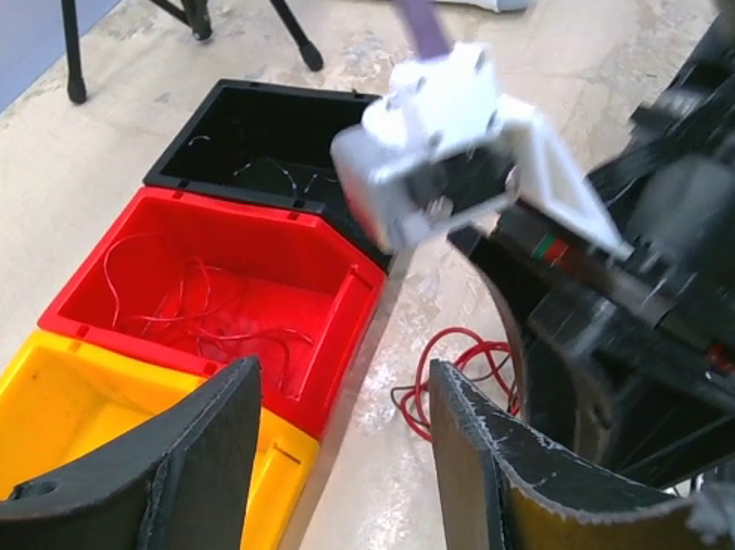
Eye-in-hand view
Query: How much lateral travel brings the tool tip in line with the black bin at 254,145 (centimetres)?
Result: 9.3 cm left
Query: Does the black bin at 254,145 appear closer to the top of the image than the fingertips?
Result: yep
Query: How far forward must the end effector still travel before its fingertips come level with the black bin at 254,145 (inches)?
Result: 13.3 in
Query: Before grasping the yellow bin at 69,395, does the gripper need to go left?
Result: yep
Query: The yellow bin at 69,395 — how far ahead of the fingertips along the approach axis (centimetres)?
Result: 10.9 cm
